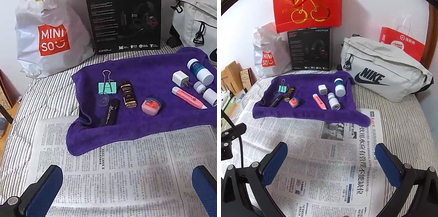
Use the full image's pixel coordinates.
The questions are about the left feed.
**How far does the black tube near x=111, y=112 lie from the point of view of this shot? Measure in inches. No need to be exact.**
12 in

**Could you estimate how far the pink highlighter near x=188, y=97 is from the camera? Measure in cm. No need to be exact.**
32 cm

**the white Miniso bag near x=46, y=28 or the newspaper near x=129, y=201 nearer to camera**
the newspaper

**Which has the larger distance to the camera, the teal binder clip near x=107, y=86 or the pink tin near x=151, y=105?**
the teal binder clip

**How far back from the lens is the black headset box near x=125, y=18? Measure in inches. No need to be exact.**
15 in

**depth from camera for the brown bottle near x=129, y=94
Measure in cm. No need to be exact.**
34 cm

